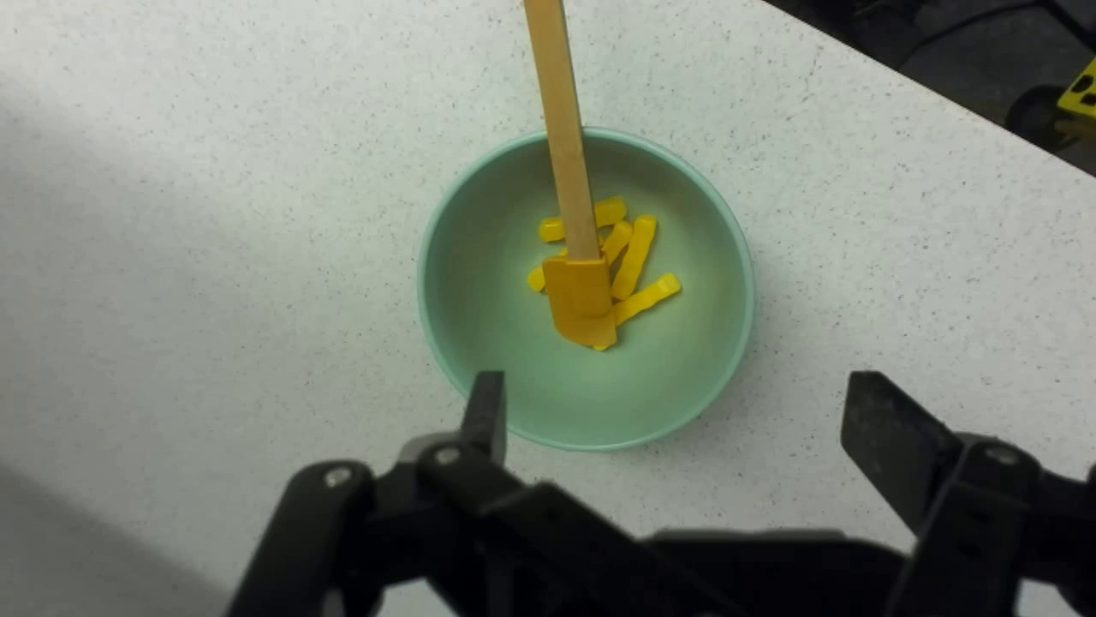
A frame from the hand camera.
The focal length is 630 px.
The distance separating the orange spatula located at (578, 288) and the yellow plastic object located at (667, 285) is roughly 2 inches.
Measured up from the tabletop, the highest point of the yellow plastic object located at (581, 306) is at 2 inches.
